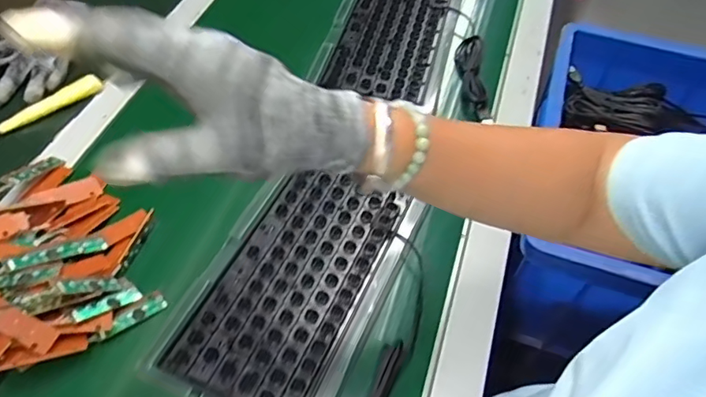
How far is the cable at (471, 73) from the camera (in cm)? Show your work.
Edge pixels: (467, 37), (477, 122)
Real size ~ 10.3 cm
Apparent size = sqrt((477 - 467)**2 + (122 - 37)**2) = 86 px
Focal length ~ 540 px
Depth = focal length * real size / apparent size = 540 * 10.3 / 86 = 64.7 cm
